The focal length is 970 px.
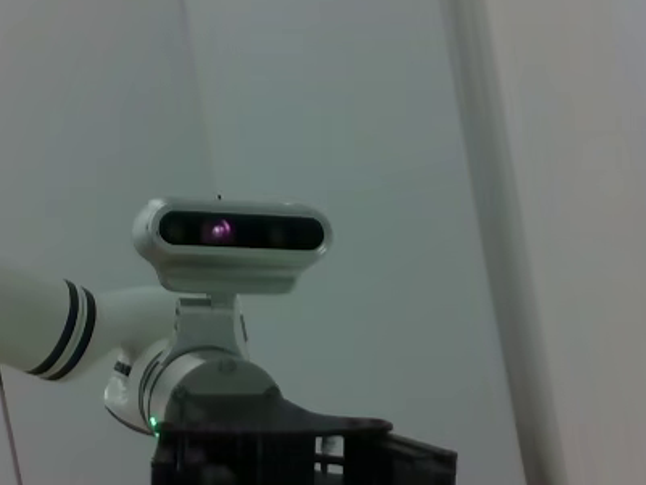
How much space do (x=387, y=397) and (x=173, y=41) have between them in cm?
63.4

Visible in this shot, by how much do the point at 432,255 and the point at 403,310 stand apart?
0.093 meters

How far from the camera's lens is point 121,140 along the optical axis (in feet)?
4.898

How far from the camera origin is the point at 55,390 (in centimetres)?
148.7

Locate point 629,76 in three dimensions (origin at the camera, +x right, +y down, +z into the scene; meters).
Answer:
(0.292, -0.158, 0.975)

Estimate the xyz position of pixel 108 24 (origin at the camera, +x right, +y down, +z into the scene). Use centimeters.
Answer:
(-32.6, -33.0, 149.0)

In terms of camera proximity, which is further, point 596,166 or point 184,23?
point 184,23

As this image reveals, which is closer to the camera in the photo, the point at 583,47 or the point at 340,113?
the point at 583,47

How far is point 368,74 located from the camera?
1470 mm

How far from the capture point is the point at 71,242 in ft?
4.889

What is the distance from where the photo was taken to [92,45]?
1.490m

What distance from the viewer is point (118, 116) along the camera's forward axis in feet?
4.897

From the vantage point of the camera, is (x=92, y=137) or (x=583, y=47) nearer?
(x=583, y=47)

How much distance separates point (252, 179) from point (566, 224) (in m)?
0.490

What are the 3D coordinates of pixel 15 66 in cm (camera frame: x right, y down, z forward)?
(-47.0, -26.8, 148.9)

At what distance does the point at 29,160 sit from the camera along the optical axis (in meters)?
1.490

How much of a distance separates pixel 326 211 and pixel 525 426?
1.444ft

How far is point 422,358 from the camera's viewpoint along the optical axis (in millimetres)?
1489

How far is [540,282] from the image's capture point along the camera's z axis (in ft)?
4.385

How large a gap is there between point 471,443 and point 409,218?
0.359 metres

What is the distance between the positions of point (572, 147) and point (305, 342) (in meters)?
0.532
